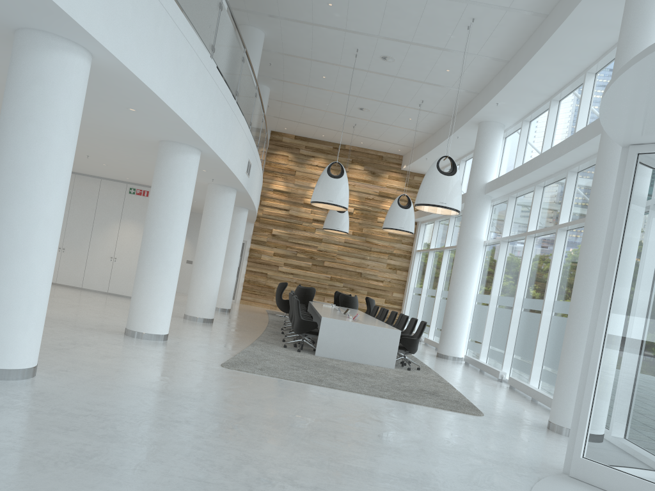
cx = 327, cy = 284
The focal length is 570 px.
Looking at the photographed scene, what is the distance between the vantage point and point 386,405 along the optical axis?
23.1ft

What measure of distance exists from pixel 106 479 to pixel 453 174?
8.58 metres

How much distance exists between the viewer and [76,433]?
13.2 feet

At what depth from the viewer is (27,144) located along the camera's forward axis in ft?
16.3

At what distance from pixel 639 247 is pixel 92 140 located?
28.9 ft

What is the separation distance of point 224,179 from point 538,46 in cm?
650

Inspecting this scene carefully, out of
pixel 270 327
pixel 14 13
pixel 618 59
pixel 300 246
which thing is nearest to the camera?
pixel 14 13

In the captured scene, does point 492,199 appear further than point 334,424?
Yes

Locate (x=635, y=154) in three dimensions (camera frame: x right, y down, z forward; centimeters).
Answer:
(282, -119, 519)

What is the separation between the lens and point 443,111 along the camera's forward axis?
16.0 m

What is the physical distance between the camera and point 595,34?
9283mm

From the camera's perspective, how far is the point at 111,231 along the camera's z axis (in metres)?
15.3

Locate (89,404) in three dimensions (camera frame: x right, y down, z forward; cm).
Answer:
(-201, 101, 479)

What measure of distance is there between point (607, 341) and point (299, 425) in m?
2.95

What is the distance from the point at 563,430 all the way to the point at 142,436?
17.5ft

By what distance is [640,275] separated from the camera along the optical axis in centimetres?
505

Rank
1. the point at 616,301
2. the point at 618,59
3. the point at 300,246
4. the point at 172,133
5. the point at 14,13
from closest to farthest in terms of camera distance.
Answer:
the point at 14,13 → the point at 616,301 → the point at 618,59 → the point at 172,133 → the point at 300,246

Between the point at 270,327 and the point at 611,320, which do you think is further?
the point at 270,327

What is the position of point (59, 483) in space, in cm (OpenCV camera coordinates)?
(-150, 111, 317)

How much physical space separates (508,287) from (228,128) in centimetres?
736

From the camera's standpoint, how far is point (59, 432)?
3985 millimetres

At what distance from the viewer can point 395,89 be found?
49.0ft

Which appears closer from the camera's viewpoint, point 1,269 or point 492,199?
point 1,269
